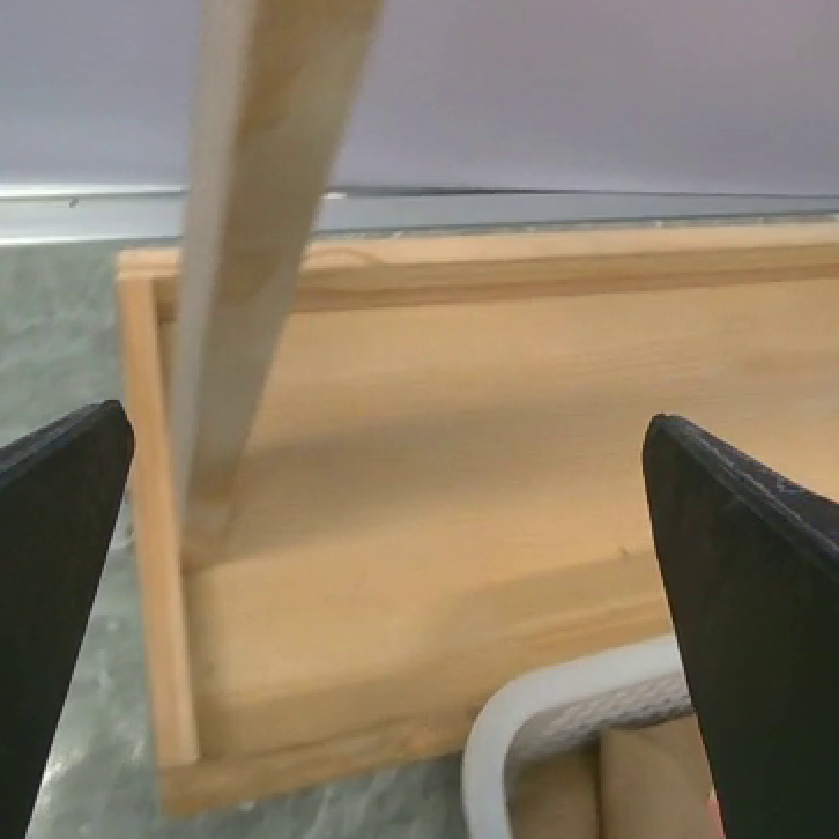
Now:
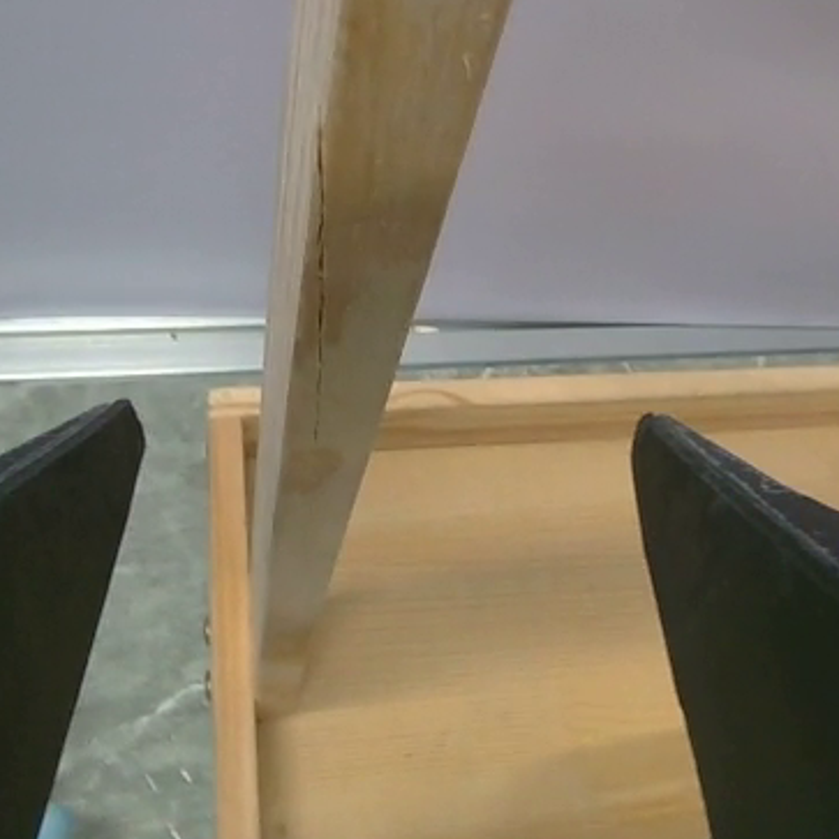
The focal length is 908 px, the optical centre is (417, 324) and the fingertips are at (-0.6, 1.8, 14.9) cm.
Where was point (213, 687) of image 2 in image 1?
[137, 543]
